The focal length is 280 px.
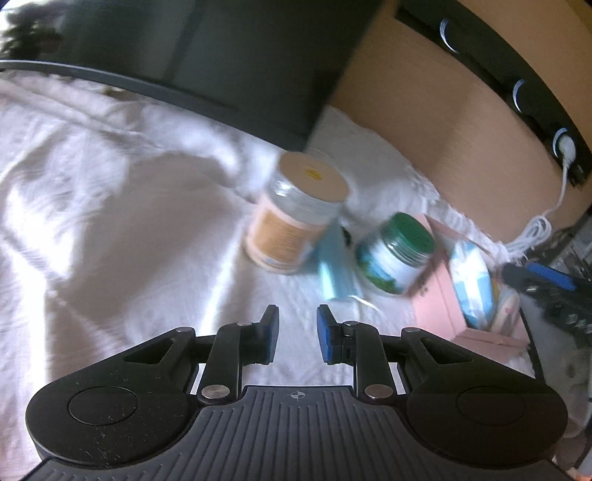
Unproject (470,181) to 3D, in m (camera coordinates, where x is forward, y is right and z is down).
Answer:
(0.412, 0.307, -0.108)

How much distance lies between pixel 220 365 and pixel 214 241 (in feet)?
0.685

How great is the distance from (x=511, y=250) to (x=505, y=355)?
0.810 ft

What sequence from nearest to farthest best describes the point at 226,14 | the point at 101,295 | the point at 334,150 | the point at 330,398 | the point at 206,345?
the point at 330,398, the point at 206,345, the point at 101,295, the point at 226,14, the point at 334,150

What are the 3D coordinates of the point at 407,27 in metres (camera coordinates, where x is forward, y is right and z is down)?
(0.280, 0.158, -0.308)

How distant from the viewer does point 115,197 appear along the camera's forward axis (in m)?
0.203

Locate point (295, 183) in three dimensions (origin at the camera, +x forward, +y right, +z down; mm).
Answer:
(217, -1, -47)

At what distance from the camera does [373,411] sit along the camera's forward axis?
5.2cm

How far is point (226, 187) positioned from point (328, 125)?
0.541 ft

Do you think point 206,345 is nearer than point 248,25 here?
Yes

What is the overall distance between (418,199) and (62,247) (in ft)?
1.500

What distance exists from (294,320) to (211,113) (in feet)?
0.773

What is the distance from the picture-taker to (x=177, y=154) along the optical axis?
0.916 ft

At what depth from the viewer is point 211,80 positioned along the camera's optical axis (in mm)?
251

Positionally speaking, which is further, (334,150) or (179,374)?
(334,150)

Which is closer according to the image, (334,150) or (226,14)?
(226,14)

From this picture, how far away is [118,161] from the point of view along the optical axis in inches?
8.66

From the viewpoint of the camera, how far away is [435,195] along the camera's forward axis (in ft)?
1.344

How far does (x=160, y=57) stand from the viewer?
23.4cm

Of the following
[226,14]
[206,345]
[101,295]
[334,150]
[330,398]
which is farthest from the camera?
[334,150]

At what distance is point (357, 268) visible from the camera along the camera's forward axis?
33.0cm

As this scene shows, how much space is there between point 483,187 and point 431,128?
0.154 metres

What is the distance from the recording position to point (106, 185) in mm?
203
